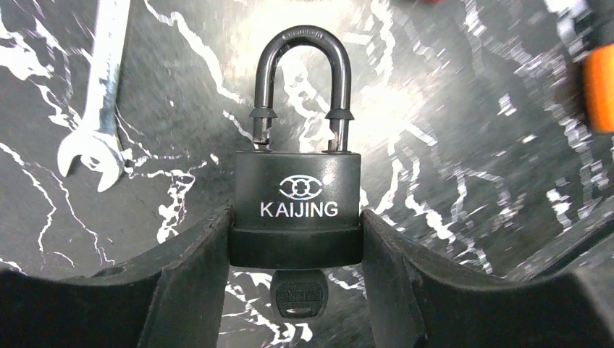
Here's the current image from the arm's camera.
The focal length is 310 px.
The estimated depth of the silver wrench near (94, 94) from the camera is 0.189 m.
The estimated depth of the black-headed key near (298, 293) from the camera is 0.136 m.
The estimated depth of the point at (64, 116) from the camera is 0.191 m.
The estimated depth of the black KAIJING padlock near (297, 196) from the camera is 0.127 m.
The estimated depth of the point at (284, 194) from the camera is 0.127 m.
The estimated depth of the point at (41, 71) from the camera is 0.184 m.
